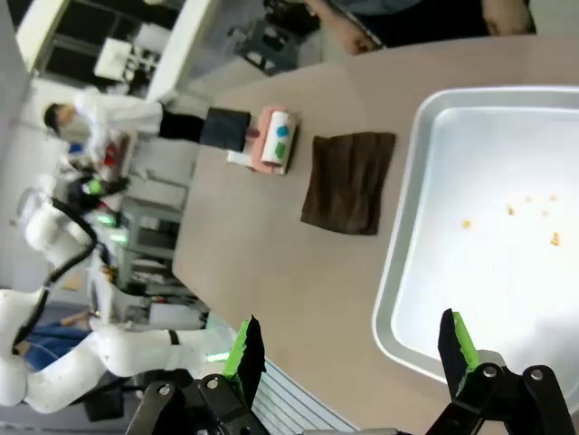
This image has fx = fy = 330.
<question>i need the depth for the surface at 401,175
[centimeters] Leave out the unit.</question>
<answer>44.1</answer>
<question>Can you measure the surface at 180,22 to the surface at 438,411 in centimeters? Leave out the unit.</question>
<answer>230.6</answer>
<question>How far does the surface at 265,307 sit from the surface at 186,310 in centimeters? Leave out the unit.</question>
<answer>189.0</answer>
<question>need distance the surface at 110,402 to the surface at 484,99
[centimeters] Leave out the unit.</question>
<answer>310.9</answer>
